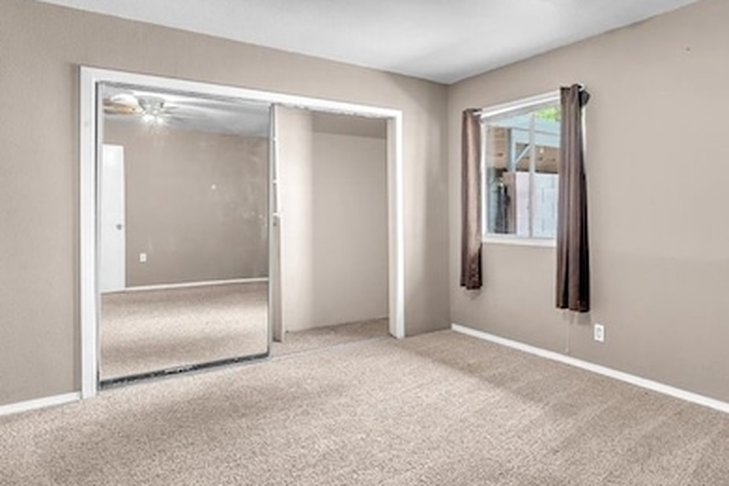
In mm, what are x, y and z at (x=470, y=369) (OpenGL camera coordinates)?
(778, -904, -3583)

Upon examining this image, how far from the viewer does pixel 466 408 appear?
289cm

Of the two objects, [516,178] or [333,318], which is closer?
[516,178]

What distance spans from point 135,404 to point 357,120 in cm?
300

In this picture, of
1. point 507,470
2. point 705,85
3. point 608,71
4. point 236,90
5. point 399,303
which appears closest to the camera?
point 507,470

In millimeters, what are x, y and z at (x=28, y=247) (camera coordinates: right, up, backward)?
(-1918, -15, -3349)

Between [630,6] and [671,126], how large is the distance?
30.2 inches

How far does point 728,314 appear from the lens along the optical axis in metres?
2.56

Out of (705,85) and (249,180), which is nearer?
(705,85)

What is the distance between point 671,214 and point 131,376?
3.68m

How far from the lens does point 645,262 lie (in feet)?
9.82

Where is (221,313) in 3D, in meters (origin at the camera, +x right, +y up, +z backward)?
(-1.13, -0.57, -4.47)

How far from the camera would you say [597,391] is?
118 inches

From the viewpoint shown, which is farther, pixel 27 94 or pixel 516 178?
pixel 516 178

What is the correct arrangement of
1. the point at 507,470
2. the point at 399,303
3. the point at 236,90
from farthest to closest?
the point at 399,303, the point at 236,90, the point at 507,470

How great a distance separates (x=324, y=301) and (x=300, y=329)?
359 millimetres

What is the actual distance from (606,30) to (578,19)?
1.05 ft

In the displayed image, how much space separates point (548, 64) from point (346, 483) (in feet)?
10.3

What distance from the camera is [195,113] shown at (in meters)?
4.07

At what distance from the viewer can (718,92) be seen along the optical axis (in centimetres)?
255

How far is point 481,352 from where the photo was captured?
3975mm

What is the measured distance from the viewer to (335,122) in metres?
5.00

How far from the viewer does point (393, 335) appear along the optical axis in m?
4.66
